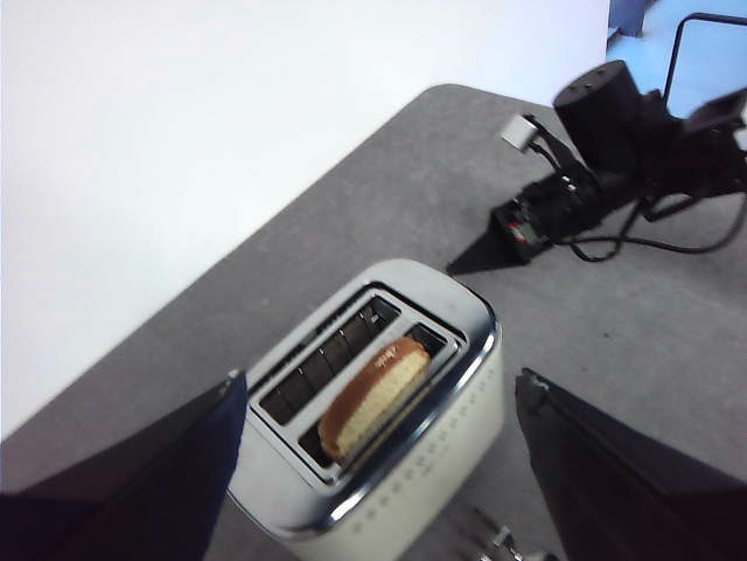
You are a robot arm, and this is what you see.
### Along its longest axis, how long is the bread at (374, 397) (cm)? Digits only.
10.7

